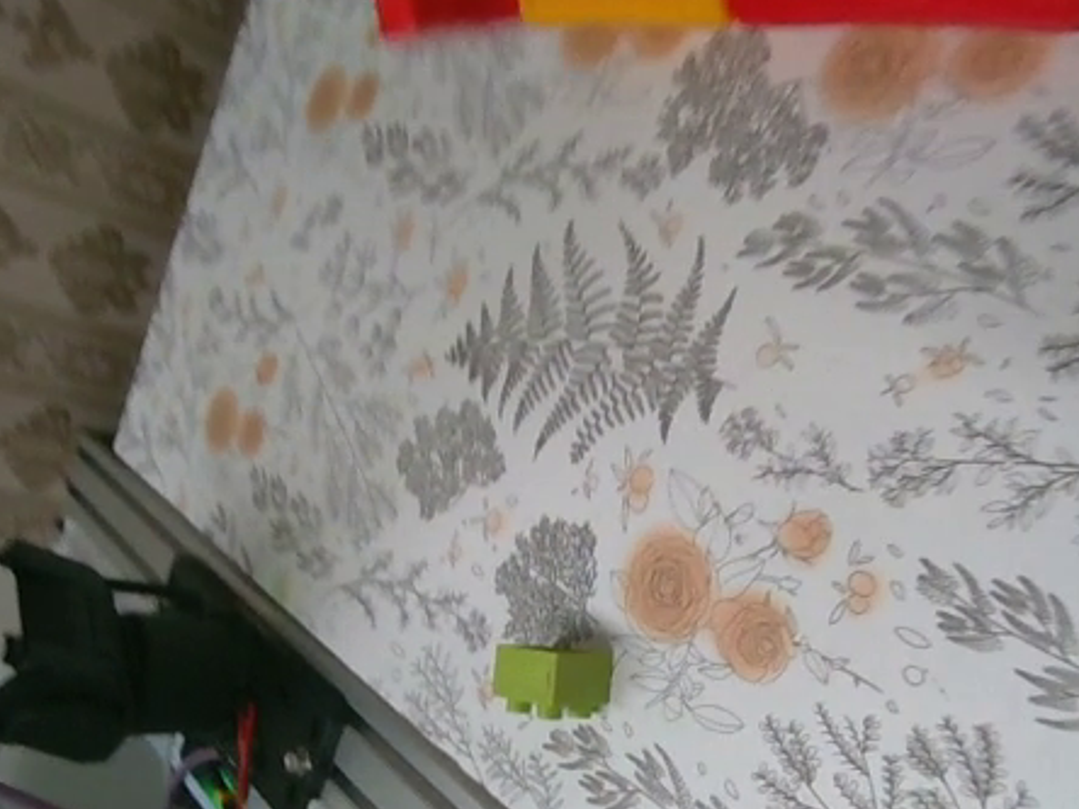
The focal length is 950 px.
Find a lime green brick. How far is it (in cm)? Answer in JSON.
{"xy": [552, 676], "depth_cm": 33.7}
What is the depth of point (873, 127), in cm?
31.7
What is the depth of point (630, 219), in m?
0.385
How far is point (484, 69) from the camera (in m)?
0.461
